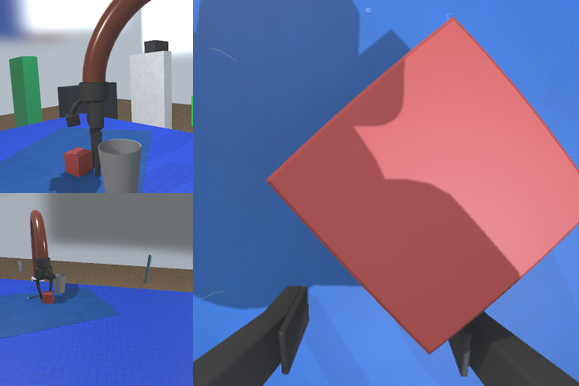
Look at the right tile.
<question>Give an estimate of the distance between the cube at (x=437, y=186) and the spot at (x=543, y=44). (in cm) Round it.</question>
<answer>8 centimeters</answer>
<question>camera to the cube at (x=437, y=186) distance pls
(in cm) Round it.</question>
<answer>7 centimeters</answer>
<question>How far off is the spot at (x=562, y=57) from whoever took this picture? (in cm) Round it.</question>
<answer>12 centimeters</answer>
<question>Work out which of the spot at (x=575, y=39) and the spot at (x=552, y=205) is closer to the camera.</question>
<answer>The spot at (x=552, y=205)</answer>
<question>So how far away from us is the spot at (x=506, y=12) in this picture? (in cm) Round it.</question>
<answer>12 centimeters</answer>
